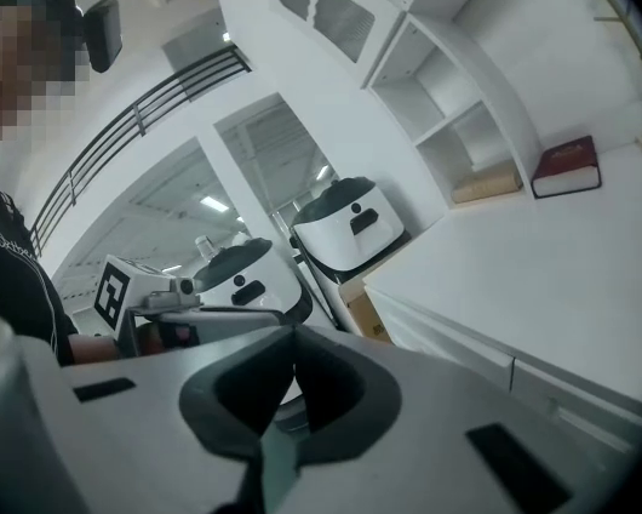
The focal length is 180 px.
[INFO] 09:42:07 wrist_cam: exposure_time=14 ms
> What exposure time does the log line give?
The log line gives an exposure time of 14 ms.
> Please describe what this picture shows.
A tilted wide-angle view past a dark gripper shows a bright white room with white shelves and drawers, a red book, two white machines with dark tops, a railing above, and a person at the left holding a device with a black-and-white square marker.
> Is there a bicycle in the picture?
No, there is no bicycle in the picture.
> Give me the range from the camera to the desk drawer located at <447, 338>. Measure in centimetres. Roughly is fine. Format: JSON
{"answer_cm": 23}
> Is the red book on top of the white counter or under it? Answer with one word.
On
